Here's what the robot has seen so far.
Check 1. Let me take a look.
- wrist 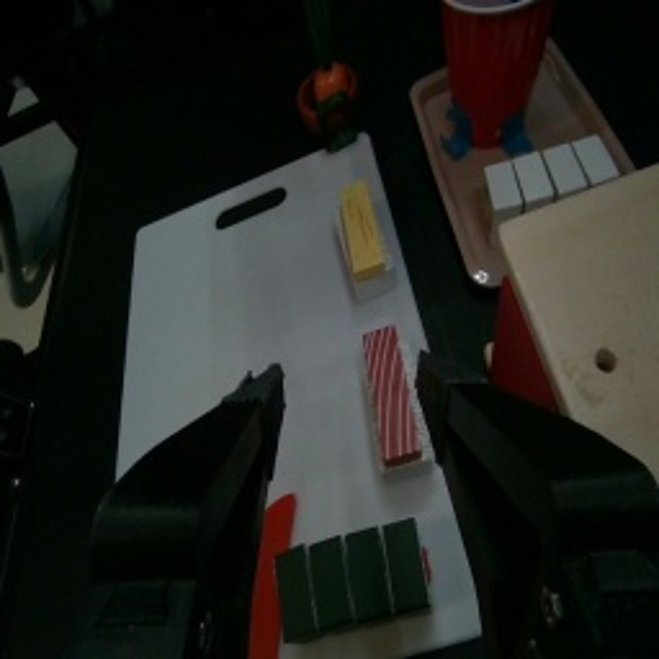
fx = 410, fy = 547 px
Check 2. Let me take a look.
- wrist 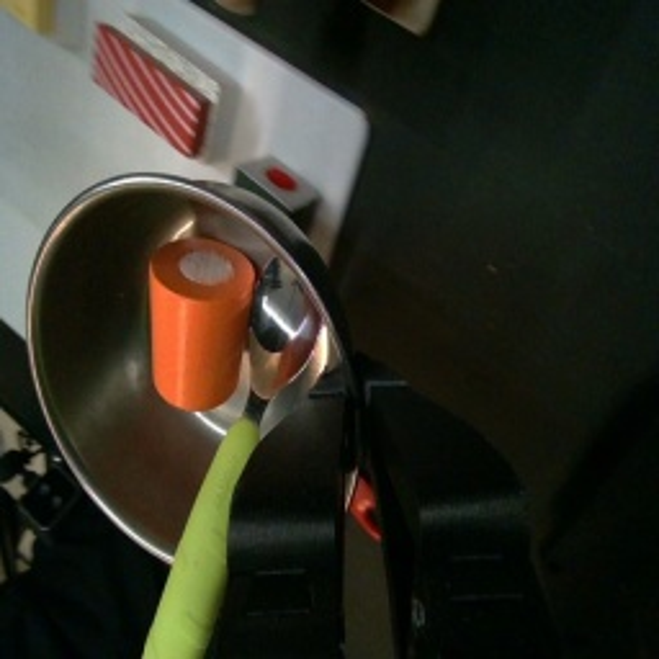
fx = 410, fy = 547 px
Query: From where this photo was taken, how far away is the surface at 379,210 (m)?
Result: 0.22 meters.
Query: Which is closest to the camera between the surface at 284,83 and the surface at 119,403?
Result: The surface at 119,403.
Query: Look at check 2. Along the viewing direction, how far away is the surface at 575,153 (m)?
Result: 0.18 meters.
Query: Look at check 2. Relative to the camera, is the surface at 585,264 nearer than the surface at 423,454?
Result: No.
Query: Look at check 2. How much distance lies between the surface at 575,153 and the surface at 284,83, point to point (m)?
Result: 0.15 meters.
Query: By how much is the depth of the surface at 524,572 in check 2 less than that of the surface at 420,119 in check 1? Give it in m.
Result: 0.34 meters.
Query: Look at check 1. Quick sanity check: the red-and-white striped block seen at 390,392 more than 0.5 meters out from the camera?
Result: No.
